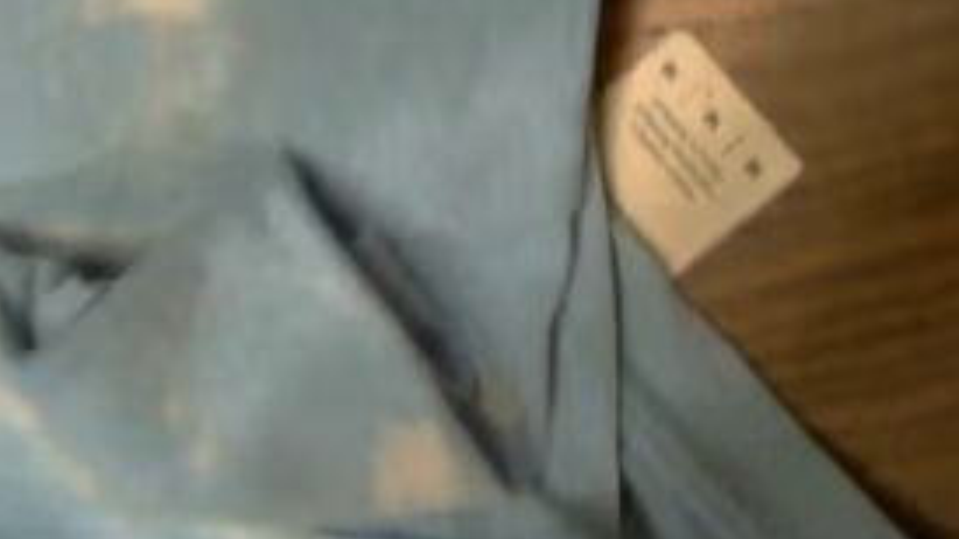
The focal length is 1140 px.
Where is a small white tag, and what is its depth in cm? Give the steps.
Pixel: (698, 162)
Edges: (620, 81), (741, 221)
Span in the image = √((741 - 620)² + (221 - 81)²) = 185 px
Actual span ≈ 2.6 cm
Distance from the camera = focal length × actual span / span in the image = 1140 × 2.6 / 185 = 16.0 cm
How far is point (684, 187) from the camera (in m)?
0.160
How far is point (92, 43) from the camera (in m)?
0.151
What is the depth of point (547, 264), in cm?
15.4
